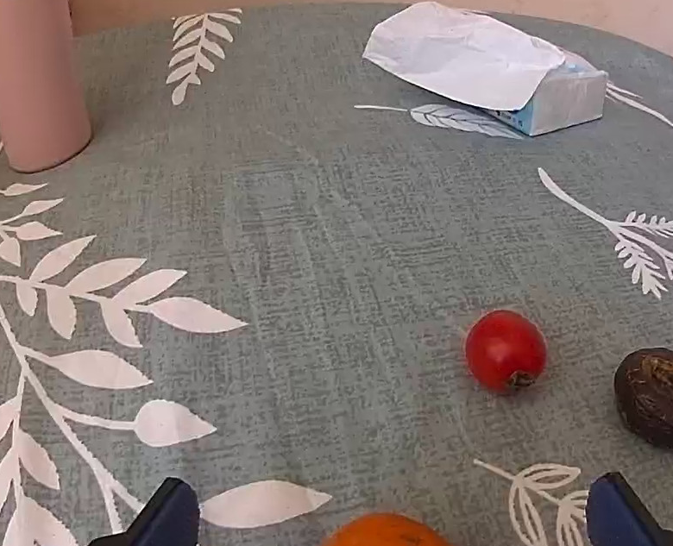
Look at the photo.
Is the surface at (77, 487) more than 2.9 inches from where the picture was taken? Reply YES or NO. YES.
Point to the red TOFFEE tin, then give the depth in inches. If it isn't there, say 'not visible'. not visible
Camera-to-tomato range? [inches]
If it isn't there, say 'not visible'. Approx. 6.7 inches.
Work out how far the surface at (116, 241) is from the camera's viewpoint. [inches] Approx. 9.5 inches.
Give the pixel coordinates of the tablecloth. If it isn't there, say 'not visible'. (267, 249)
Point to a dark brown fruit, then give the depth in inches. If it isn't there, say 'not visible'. (664, 397), 6.0 inches
